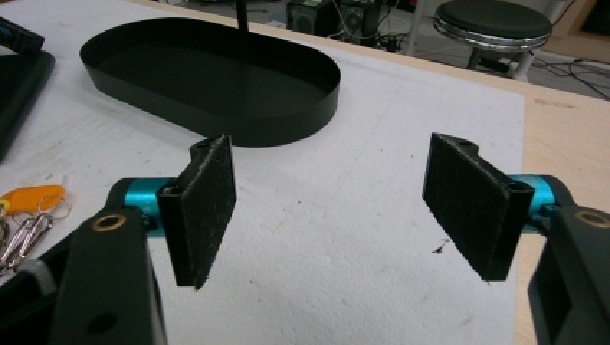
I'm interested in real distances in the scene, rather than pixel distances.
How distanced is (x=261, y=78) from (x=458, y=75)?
241 millimetres

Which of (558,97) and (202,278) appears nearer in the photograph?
(202,278)

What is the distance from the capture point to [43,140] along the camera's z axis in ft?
0.879

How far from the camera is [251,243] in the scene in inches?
7.76

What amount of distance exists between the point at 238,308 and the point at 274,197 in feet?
0.265

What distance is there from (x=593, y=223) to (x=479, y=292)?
0.130 m

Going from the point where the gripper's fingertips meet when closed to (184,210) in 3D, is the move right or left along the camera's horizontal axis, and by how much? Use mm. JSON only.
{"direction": "left", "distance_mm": 37}

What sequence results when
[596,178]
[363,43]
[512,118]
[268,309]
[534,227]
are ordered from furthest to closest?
[363,43] > [512,118] > [596,178] > [268,309] > [534,227]

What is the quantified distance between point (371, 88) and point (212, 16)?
0.343 m

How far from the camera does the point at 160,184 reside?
82mm

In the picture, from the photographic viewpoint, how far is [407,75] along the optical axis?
368 mm

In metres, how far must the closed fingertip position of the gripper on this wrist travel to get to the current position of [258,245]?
0.101

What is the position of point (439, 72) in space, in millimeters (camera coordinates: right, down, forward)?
(168, -124, 389)

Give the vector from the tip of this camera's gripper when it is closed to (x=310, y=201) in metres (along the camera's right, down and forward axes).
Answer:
(-0.005, 0.015, 0.111)

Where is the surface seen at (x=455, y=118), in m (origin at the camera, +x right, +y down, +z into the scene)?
(0.147, -0.052, 0.304)

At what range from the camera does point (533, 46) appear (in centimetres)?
83.2

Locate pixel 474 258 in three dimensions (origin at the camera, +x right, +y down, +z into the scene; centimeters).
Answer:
(4.6, 2.4, 8.5)

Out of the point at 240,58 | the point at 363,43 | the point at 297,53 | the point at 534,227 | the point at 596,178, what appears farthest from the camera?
the point at 363,43

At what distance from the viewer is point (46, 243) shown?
0.193m

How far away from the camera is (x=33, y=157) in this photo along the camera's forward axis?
0.252 meters

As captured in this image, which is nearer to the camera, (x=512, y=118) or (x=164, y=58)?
(x=512, y=118)

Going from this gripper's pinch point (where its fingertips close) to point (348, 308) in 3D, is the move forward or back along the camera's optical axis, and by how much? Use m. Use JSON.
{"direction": "forward", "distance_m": 0.056}

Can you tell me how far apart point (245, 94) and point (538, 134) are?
0.953 ft

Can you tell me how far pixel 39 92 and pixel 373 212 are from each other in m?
0.356

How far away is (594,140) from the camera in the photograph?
0.972 ft

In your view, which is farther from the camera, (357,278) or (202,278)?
(357,278)

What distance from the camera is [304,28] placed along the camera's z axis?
155.9cm
